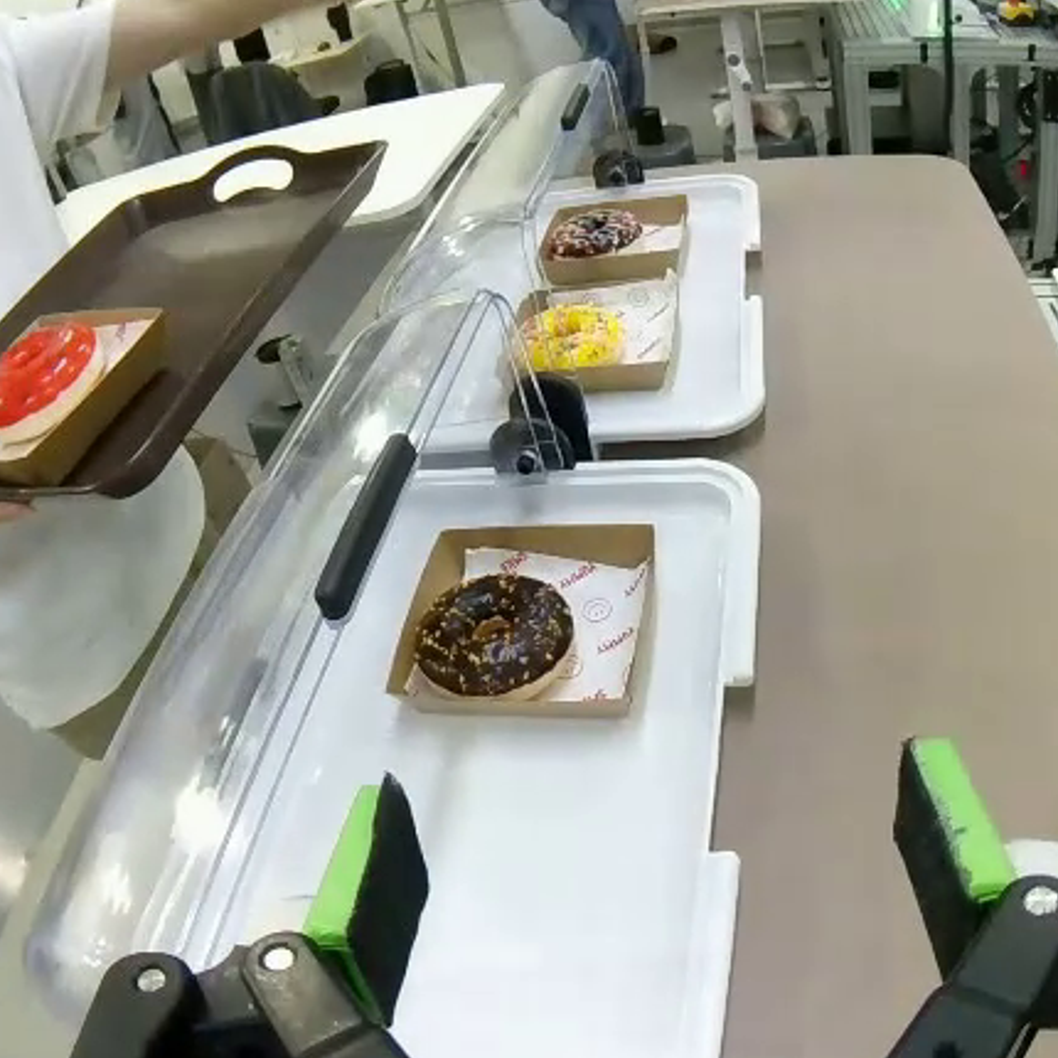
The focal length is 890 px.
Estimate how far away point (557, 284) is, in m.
0.84
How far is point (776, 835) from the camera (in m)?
0.42
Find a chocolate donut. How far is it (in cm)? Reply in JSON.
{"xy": [493, 638], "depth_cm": 50.6}
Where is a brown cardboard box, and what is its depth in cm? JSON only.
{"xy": [596, 544], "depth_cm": 55.8}
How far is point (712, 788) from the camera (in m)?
0.43
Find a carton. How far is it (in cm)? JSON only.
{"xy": [658, 212], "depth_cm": 90.3}
